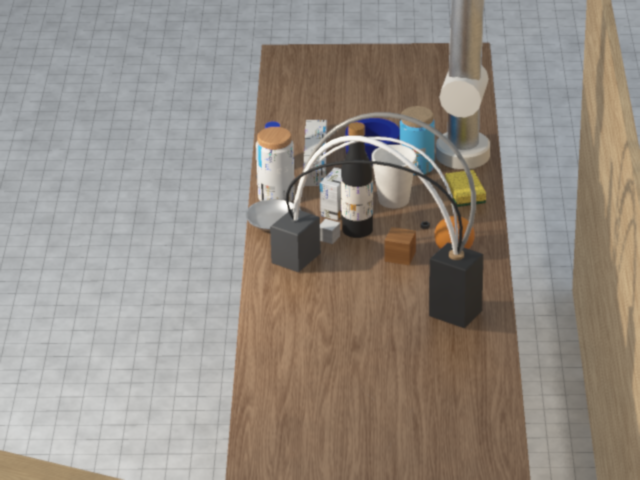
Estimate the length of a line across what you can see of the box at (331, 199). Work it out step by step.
Actual span ~ 9.0 cm
Opposite edges: (331, 172), (331, 218)
Apparent span = 218 - 172 = 46 px
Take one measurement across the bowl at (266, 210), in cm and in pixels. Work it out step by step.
Actual span ~ 5.4 cm
Opposite edges: (258, 202), (277, 220)
Apparent span = sqrt((277 - 258)**2 + (220 - 202)**2) = 26 px
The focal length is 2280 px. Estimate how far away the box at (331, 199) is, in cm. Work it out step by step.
Depth = focal length * actual span / apparent span = 2280 * 9.0 / 46 = 446.1 cm
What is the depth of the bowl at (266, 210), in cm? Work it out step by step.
Depth = focal length * actual span / apparent span = 2280 * 5.4 / 26 = 473.5 cm
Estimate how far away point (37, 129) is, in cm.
607.6
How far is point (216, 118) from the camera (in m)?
6.106
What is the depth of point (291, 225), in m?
4.258
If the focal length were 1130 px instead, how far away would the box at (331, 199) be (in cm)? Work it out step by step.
Depth = focal length * actual span / apparent span = 1130 * 9.0 / 46 = 221.1 cm
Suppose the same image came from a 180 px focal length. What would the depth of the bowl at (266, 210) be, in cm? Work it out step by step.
Depth = focal length * actual span / apparent span = 180 * 5.4 / 26 = 37.4 cm
